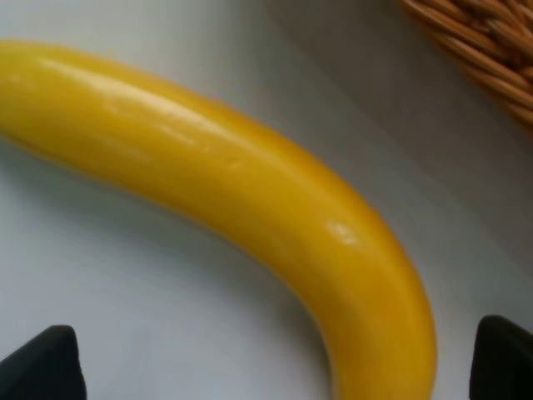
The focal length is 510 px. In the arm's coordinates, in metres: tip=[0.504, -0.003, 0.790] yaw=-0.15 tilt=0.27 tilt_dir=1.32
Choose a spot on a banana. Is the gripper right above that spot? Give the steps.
Banana: at (250, 191)
Spot straight below the gripper: (265, 269)
Gap right in the image ≈ -0.006 m
Gap up in the image ≈ 0.027 m
Image right, in the arm's axes = (cos(yaw), sin(yaw)) = (cos(-0.15), sin(-0.15)) = (0.989, -0.149)
Image up, in the arm's axes = (-sin(yaw), cos(yaw)) = (0.149, 0.989)
Move = gap right * image right + gap up * image up = -0.006 * (0.989, -0.149) + 0.027 * (0.149, 0.989) = (-0.002, 0.028) m
Goal = tip + move = (0.504, -0.003) + (-0.002, 0.028) = (0.502, 0.025) m
Length of the move = sqrt((-0.002)^2 + 0.028^2) = 0.028 m
Lined up (within 0.02 m)? 0.028 >= 0.02, so no
